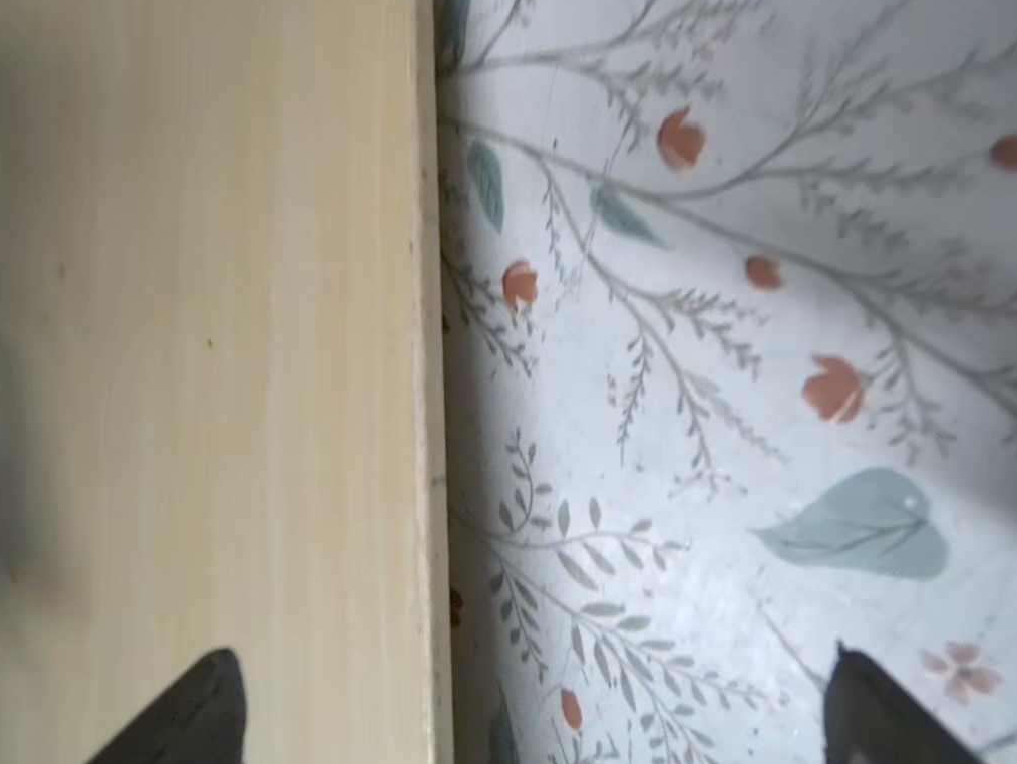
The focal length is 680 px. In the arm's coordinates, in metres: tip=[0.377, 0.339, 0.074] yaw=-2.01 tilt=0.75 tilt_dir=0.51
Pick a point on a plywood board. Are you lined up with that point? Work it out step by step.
Plywood board: pixel (201, 257)
Where the gripper would land if lowered straight down: (720, 550)
Gap right in the picture ≈ -0.160 m
Gap up in the picture ≈ 0.058 m
Picture right, in the arm's axes = (cos(yaw), sin(yaw)) = (cos(-2.01), sin(-2.01)) = (-0.425, -0.905)
Picture up, in the arm's axes = (-sin(yaw), cos(yaw)) = (0.905, -0.425)
Move = gap right × picture right + gap up × picture up = -0.160 × (-0.425, -0.905) + 0.058 × (0.905, -0.425) = (0.120, 0.120) m
Target = tip + move = (0.377, 0.339) + (0.120, 0.120) = (0.497, 0.459) m
Length of the move = √(0.120² + 0.120²) = 0.170 m
Lined up (within 0.02 m)? 0.170 ≥ 0.02, so no
